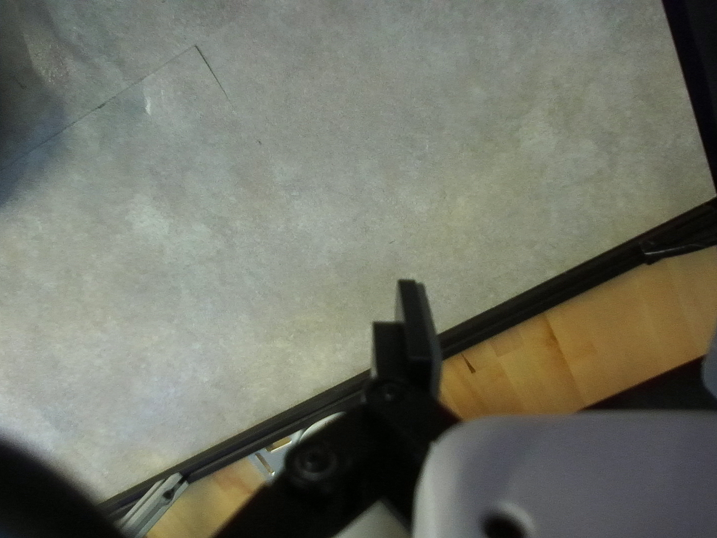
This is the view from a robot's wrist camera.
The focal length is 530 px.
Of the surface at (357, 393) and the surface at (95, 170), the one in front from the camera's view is the surface at (95, 170).
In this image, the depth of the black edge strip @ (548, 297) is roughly 46 centimetres.
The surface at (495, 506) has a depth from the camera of 7 centimetres.
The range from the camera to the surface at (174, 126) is 38 centimetres.
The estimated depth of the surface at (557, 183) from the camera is 43 centimetres.
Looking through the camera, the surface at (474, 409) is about 52 centimetres away.
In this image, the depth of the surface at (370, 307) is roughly 46 centimetres.
